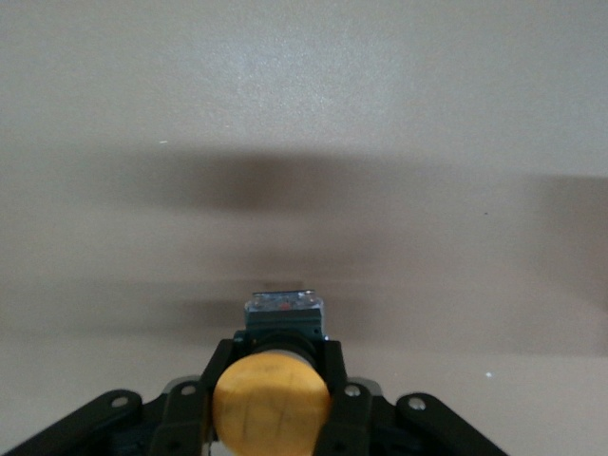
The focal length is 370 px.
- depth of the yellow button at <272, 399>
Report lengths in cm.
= 11.1
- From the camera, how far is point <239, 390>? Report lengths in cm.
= 11.2
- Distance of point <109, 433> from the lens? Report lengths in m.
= 0.099
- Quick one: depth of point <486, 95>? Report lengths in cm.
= 18.8
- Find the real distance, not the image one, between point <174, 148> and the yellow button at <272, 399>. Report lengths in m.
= 0.133
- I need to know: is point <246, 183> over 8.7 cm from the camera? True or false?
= true
